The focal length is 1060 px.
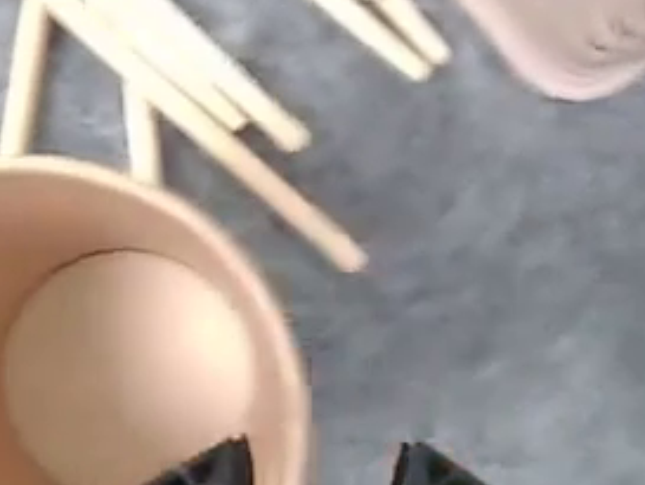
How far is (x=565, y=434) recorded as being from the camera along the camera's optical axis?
0.24 metres

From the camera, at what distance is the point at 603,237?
0.24m

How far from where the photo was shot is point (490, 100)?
0.24m

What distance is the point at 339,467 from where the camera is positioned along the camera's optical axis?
234 mm

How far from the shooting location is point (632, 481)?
23.9 centimetres

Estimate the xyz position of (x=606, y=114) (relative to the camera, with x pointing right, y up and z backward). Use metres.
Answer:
(0.063, 0.028, -0.239)

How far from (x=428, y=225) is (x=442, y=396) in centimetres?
3.8

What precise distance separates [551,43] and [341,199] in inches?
2.16

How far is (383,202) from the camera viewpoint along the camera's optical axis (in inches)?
9.28

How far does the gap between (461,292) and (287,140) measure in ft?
0.17

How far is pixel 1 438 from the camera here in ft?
0.72

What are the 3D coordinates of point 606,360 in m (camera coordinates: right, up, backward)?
(0.064, -0.027, -0.239)

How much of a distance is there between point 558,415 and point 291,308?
0.213ft

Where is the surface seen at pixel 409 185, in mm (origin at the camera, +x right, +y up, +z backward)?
(19, 12, -236)

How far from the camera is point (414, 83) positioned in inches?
9.32

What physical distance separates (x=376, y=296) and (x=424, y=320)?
1.2 centimetres

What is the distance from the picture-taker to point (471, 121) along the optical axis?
0.779 ft
